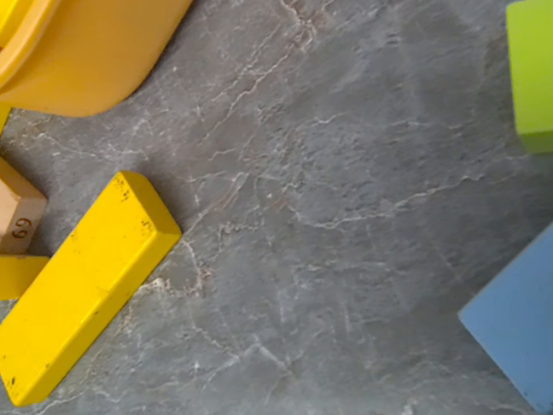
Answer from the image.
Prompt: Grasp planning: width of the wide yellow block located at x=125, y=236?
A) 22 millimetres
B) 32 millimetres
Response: B

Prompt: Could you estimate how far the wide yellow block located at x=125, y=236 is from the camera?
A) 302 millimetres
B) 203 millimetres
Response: B

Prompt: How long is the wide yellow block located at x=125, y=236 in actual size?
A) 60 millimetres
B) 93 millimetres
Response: B

